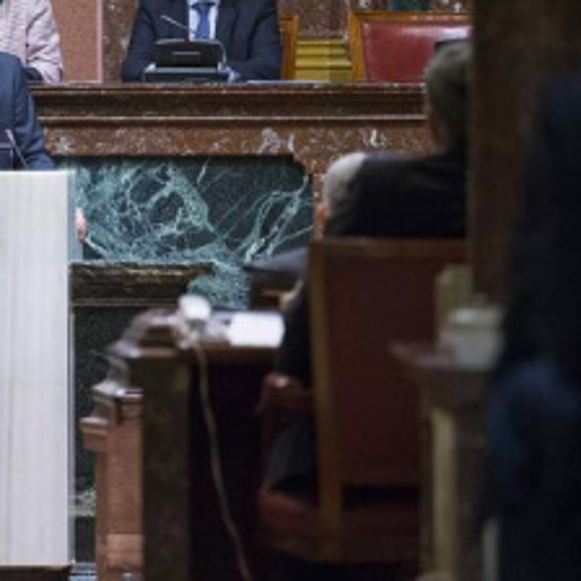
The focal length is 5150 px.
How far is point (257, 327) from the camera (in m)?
11.562
